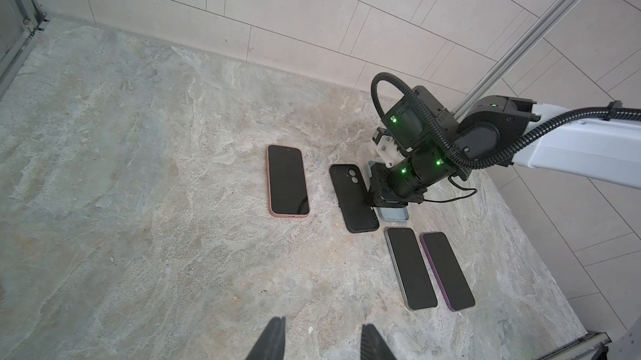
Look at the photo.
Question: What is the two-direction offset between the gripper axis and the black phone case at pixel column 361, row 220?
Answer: right: 0.084 meters and down: 0.177 meters

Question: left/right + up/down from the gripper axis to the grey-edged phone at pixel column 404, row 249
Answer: right: 0.170 meters and down: 0.227 meters

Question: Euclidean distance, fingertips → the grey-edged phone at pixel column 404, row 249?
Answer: approximately 0.426 meters

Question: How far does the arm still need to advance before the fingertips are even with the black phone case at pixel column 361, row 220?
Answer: approximately 0.341 meters

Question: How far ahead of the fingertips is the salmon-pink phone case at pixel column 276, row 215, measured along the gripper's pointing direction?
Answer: approximately 0.296 meters

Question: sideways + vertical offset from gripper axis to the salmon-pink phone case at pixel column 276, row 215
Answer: left: 0.072 meters and down: 0.135 meters

